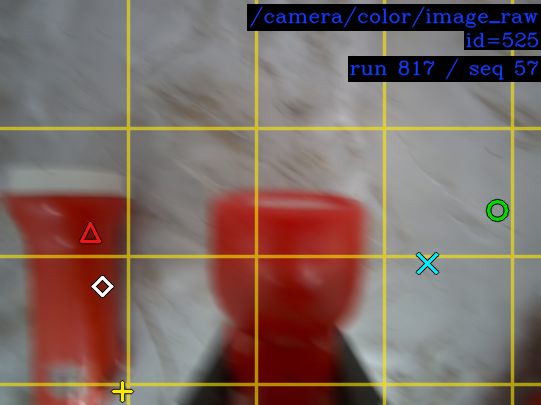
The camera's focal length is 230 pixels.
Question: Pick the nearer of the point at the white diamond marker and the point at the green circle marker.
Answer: That's the point at the white diamond marker.

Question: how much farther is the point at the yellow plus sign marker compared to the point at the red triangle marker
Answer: Close to 22 millimeters.

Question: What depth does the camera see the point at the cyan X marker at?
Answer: The point at the cyan X marker sits about 148 millimeters away.

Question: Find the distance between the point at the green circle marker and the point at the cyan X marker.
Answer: About 63 millimeters, straight-line.

